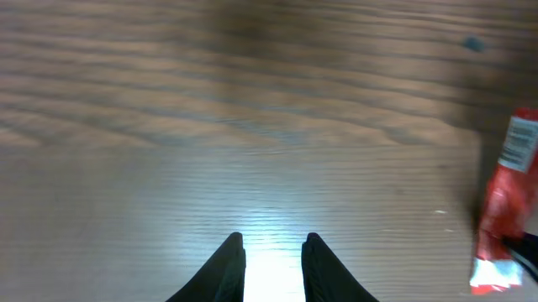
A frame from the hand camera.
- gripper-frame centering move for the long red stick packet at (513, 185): 170 millimeters to the right / 33 millimeters down
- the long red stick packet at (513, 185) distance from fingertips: 195 millimeters
